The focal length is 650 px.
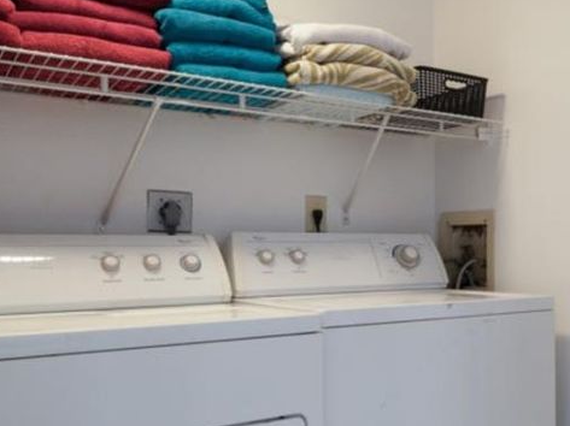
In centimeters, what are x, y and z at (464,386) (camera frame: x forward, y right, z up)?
(154, 45, -43)

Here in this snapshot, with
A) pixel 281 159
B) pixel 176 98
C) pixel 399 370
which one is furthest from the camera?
pixel 281 159

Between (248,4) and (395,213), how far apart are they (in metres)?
0.91

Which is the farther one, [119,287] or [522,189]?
[522,189]

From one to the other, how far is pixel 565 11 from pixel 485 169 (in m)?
0.55

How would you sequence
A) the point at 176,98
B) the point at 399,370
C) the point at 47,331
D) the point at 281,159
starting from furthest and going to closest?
the point at 281,159, the point at 176,98, the point at 399,370, the point at 47,331

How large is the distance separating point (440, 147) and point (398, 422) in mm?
1194

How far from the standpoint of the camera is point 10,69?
5.47 ft

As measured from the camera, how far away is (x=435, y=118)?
201cm

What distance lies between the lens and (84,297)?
62.7 inches

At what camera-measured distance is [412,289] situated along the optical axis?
6.66 ft

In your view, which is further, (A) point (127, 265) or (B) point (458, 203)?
(B) point (458, 203)

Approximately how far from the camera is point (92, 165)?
1.85m

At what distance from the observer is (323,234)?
6.71ft

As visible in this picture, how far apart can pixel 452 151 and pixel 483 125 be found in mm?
221

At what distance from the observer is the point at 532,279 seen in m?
1.94

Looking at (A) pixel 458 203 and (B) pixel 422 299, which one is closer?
(B) pixel 422 299

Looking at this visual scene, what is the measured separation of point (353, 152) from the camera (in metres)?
2.22

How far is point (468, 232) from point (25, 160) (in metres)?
1.38

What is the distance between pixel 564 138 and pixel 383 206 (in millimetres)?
670

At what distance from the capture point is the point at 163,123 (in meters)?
1.94

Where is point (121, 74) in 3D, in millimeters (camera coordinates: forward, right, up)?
(1616, -368, 319)

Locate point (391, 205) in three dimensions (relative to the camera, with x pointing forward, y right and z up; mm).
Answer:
(2277, 379, 27)
